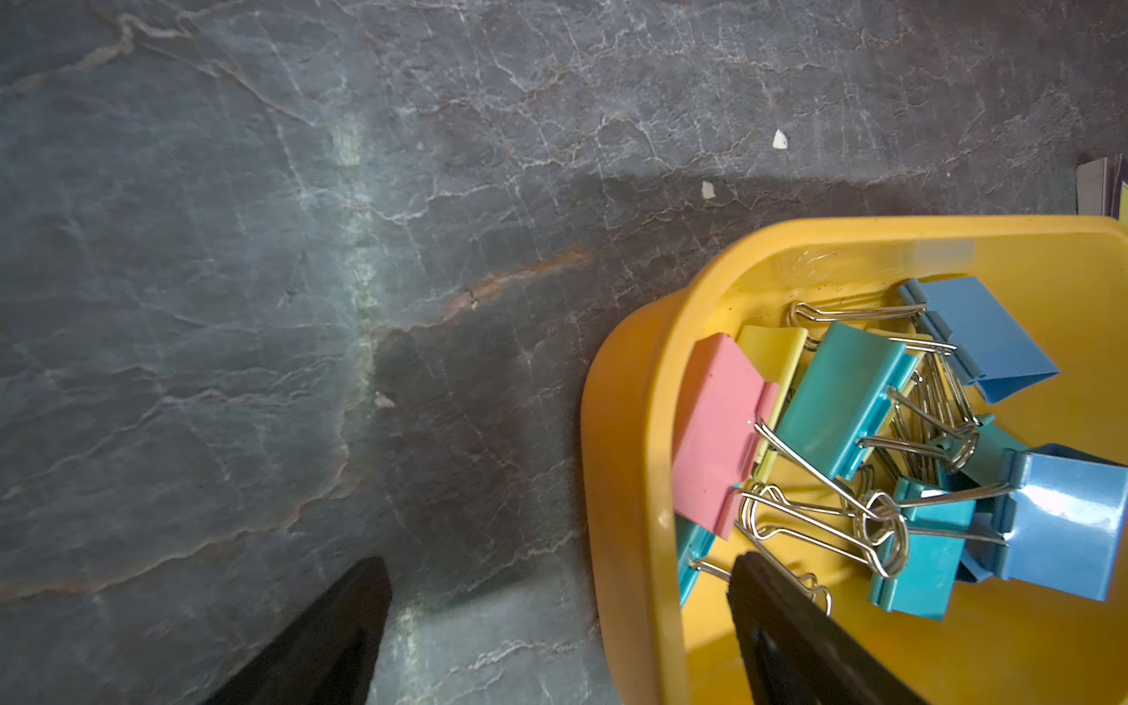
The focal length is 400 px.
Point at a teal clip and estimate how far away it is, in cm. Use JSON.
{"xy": [840, 407], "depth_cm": 14.1}
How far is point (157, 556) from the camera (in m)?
0.10
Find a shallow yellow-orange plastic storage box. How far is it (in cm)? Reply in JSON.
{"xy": [1024, 642], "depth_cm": 16.5}
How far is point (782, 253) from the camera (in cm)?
9.1
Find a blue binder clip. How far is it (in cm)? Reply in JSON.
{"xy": [1004, 363], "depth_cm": 15.8}
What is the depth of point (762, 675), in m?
0.08
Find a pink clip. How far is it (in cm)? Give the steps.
Pixel: (726, 395)
Opposite edges: (684, 517), (743, 352)
Apparent size = sqrt((743 - 684)**2 + (517 - 352)**2) = 175 px
True size ~ 5.1 cm
Depth = focal length * true size / apparent size = 400 * 5.1 / 175 = 11.7 cm
